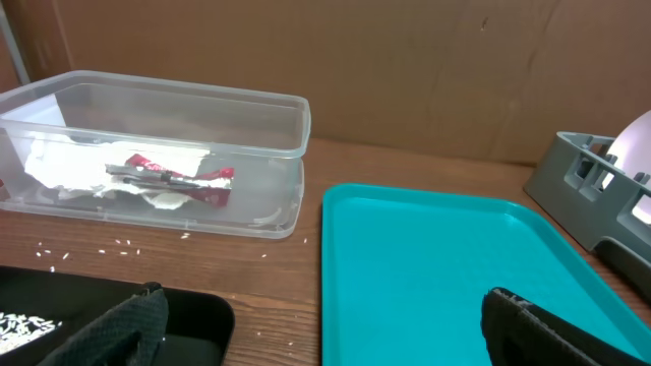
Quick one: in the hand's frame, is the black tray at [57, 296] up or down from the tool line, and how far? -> It's 12.1 centimetres down in the gripper's frame.
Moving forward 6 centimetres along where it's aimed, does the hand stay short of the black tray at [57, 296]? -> yes
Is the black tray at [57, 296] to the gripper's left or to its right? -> Left, I think.
